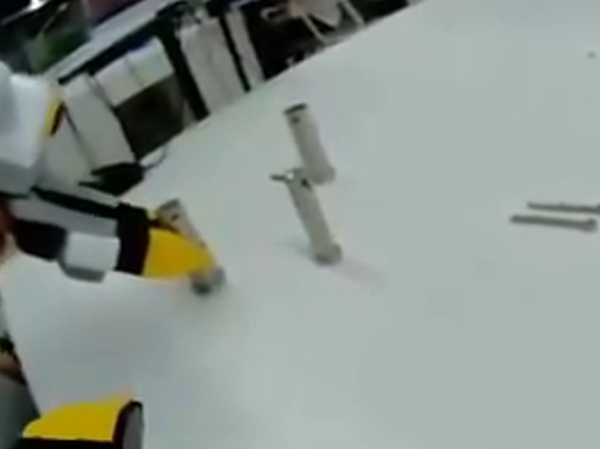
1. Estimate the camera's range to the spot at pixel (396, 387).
The spot at pixel (396, 387) sits about 20.5 cm away.
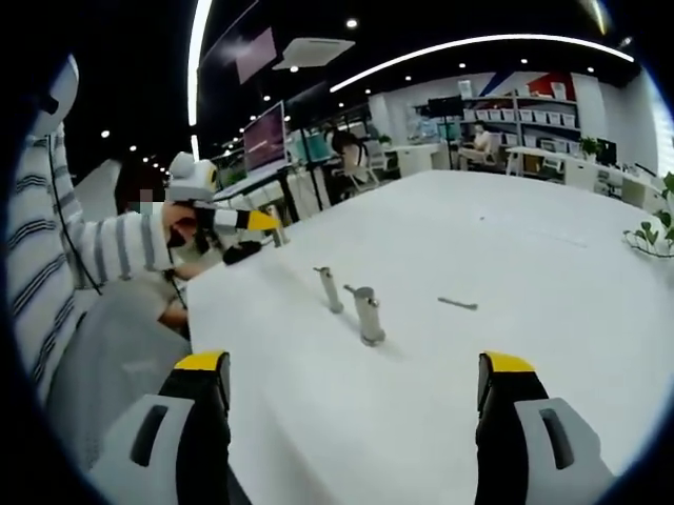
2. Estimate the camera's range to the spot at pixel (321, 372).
The spot at pixel (321, 372) sits about 20.5 cm away.
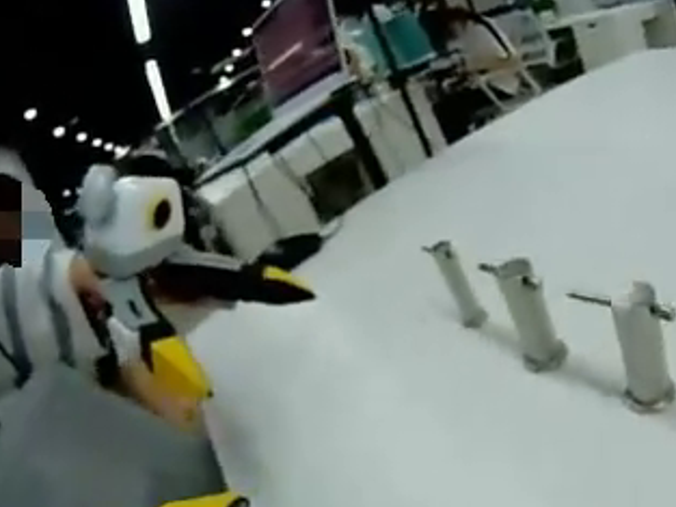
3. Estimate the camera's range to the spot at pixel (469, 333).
The spot at pixel (469, 333) sits about 29.8 cm away.
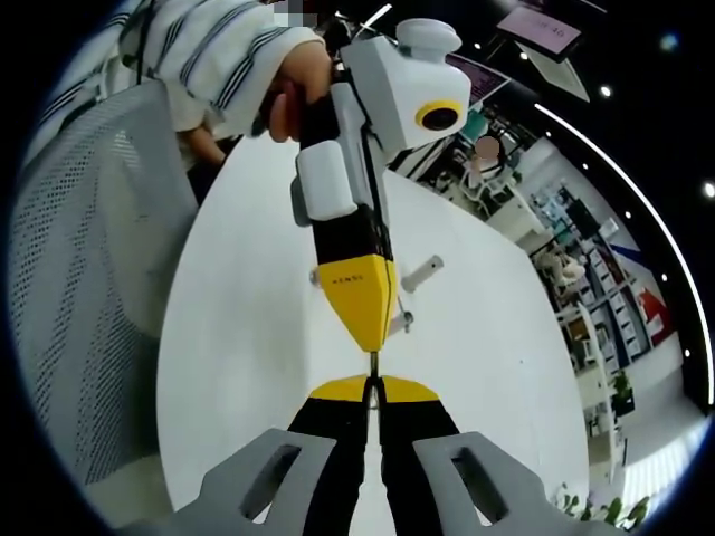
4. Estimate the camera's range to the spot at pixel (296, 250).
The spot at pixel (296, 250) sits about 26.6 cm away.
